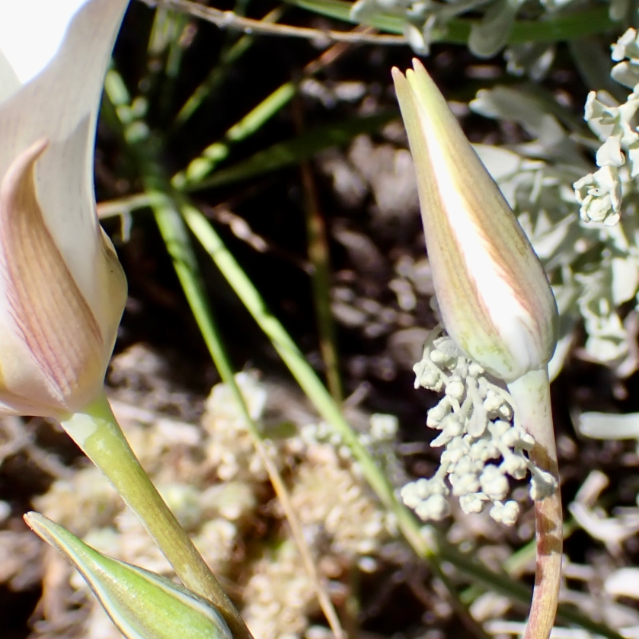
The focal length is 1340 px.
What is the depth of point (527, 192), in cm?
15.3
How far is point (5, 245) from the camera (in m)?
0.100
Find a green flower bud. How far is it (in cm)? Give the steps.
Position in the image: (474, 243)
Edges: (407, 70), (523, 375)
Span in pixels = √((523 - 407)² + (375 - 70)²) = 326 px
Actual span ≈ 2.5 cm
Distance from the camera = focal length × actual span / span in pixels = 1340 × 2.5 / 326 = 10.3 cm
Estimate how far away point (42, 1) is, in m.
0.097
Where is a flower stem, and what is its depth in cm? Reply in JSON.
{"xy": [154, 512], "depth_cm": 10.9}
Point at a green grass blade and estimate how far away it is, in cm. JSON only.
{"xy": [397, 22], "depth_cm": 14.8}
